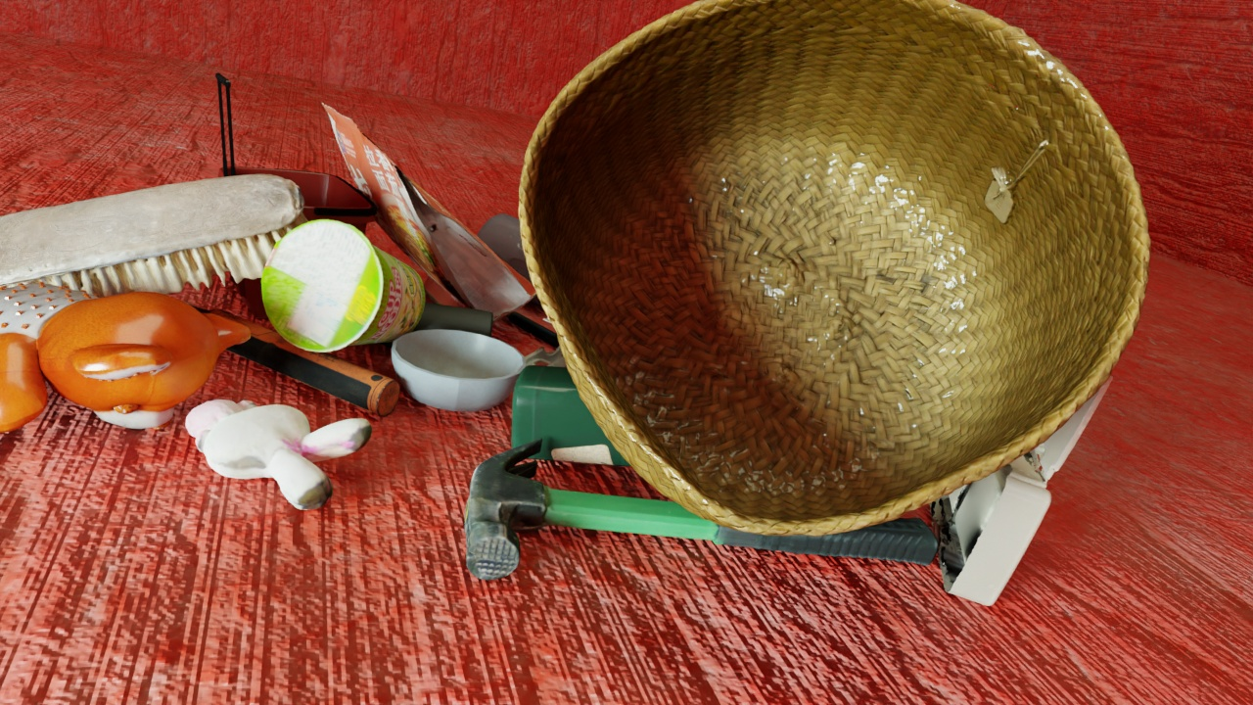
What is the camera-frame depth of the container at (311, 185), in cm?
82.8
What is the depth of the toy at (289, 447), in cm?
57.0
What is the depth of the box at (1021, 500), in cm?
60.9
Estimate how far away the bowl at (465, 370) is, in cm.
72.2
